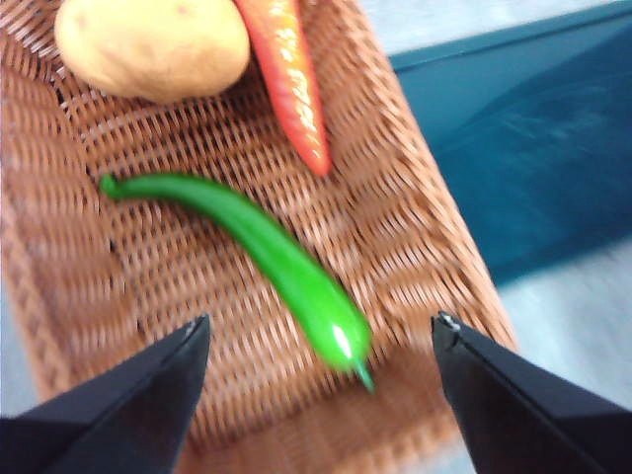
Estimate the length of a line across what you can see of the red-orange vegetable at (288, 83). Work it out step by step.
Actual size ≈ 2.7 cm
Endpoints: (268, 91), (314, 75)
Size in the image = sqrt((314 - 268)^2 + (91 - 75)^2) = 49 px
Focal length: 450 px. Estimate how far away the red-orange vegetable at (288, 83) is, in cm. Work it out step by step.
Depth = focal length * actual size / size in the image = 450 * 2.7 / 49 = 24.8 cm
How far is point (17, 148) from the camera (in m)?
0.205
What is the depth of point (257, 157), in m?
0.267
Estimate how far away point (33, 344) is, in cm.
18.2
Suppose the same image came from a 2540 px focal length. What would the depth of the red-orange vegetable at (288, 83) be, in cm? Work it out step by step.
Depth = focal length * actual size / size in the image = 2540 * 2.7 / 49 = 140.0 cm
